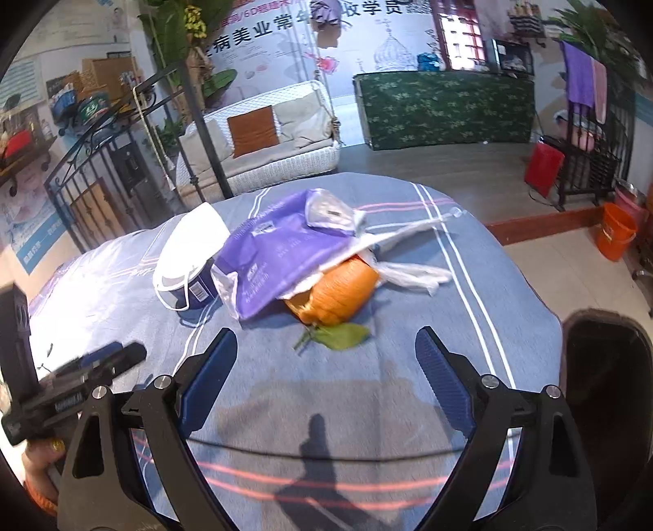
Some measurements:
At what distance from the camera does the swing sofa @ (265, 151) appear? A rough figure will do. Around 153 centimetres.
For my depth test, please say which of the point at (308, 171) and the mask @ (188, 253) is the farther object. The point at (308, 171).
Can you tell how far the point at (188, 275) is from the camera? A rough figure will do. Around 27 centimetres.
